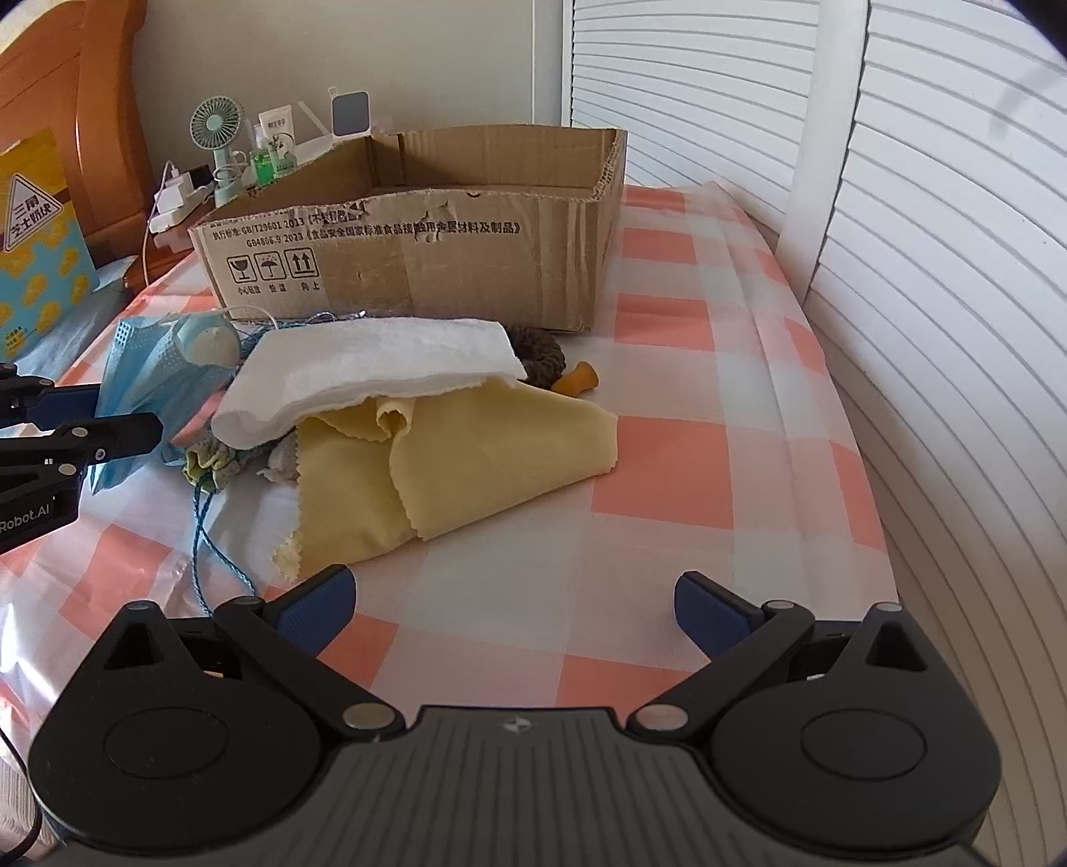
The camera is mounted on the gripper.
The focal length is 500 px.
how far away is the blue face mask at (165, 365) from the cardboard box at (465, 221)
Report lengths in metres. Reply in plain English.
About 0.153 m, straight-line.
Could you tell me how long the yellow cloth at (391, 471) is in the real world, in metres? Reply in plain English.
close to 0.116 m
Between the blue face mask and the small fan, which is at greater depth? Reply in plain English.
That would be the small fan.
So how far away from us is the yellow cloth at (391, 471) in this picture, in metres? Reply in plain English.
The yellow cloth at (391, 471) sits about 0.162 m away.
